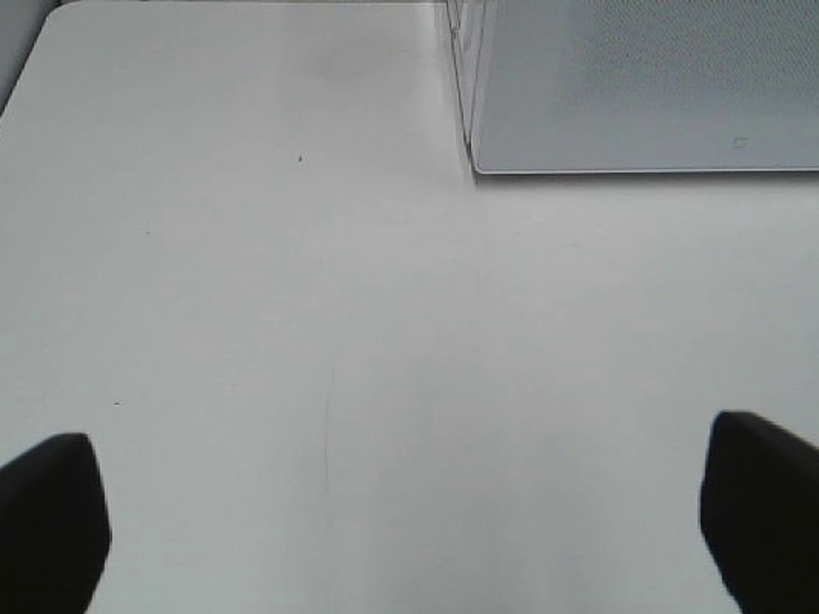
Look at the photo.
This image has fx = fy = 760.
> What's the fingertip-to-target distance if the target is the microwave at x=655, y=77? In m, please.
0.438
